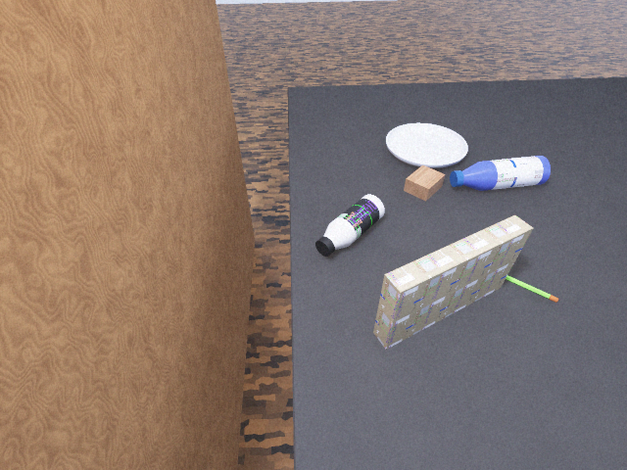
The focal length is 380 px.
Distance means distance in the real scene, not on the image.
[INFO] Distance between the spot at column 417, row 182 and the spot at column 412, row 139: 0.201 m
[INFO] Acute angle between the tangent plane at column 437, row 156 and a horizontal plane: 0°
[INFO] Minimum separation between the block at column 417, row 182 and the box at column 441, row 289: 0.189 m
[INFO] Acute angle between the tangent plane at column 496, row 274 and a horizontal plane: 90°
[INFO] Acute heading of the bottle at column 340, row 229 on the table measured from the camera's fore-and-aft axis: 42°
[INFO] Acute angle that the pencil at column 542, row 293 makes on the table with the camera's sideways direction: 37°
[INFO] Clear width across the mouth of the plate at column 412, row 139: 0.166 m
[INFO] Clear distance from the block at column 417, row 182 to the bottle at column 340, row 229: 0.104 m
